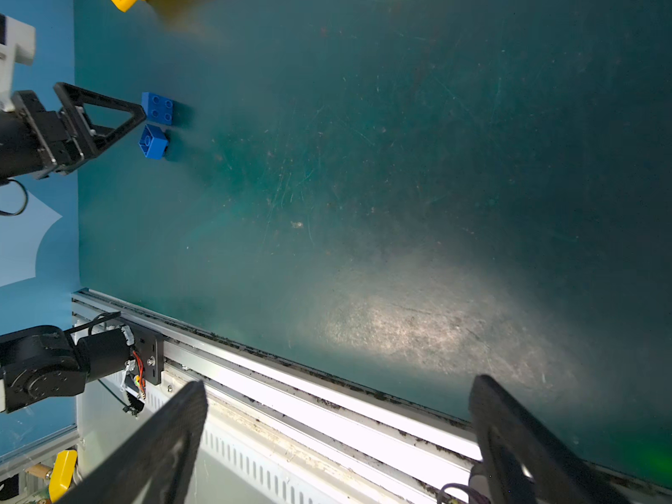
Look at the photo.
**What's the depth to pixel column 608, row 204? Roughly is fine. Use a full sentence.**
Pixel column 608, row 204 sits 0.15 metres from the camera.

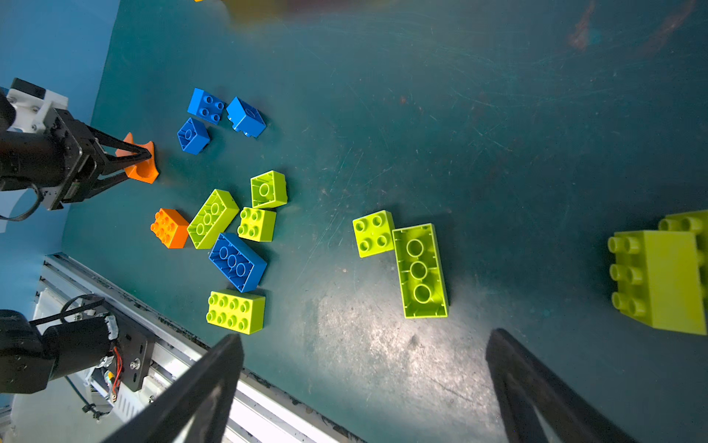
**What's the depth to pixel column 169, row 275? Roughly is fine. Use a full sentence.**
Pixel column 169, row 275 sits 0.34 metres from the camera.

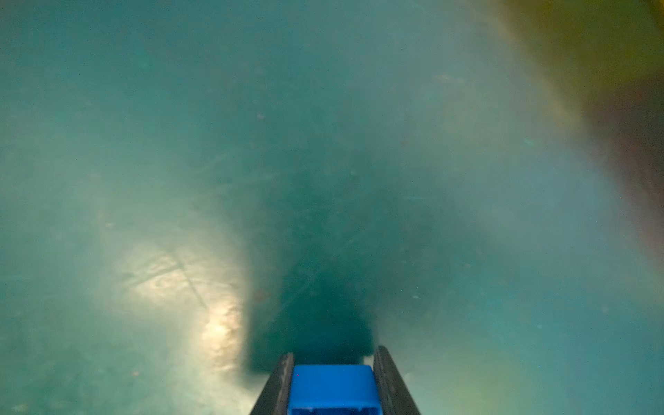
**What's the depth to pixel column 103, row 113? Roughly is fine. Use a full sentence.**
Pixel column 103, row 113 sits 0.08 metres from the camera.

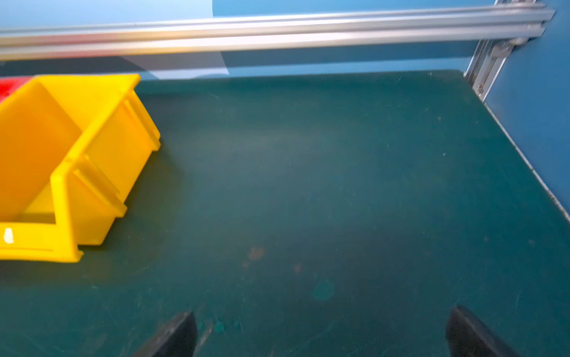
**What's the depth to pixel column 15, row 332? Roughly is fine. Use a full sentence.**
Pixel column 15, row 332 sits 0.22 metres from the camera.

